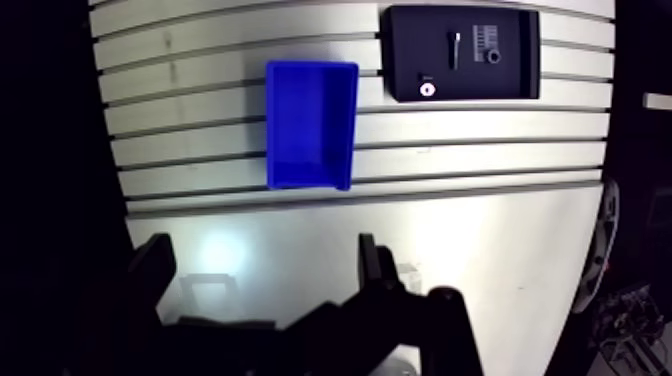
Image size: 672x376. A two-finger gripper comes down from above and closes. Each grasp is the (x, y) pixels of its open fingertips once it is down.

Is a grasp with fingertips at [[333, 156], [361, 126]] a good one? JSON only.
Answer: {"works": false, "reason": "slips"}

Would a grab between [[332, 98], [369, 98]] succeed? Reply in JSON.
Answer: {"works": true}

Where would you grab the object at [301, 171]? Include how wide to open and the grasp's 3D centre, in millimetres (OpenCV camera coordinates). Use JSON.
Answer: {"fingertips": [[326, 142], [367, 140]], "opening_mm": 52, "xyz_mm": [19, -70, 472]}

